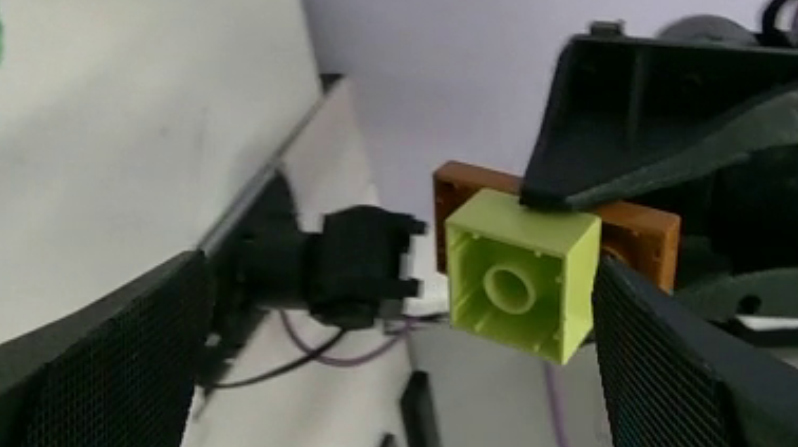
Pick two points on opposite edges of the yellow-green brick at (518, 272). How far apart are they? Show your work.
Physical size ≈ 3.3 cm
Opposite edges: (499, 342), (535, 212)
Apparent size = √((535 - 499)² + (342 - 212)²) = 135 px
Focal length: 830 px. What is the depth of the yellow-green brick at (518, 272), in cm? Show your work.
Depth = focal length × physical size / apparent size = 830 × 3.3 / 135 = 20.3 cm
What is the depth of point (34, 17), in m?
0.46
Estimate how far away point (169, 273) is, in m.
0.13
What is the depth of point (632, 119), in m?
0.22
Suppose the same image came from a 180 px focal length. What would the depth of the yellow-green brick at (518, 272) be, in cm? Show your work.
Depth = focal length × physical size / apparent size = 180 × 3.3 / 135 = 4.4 cm
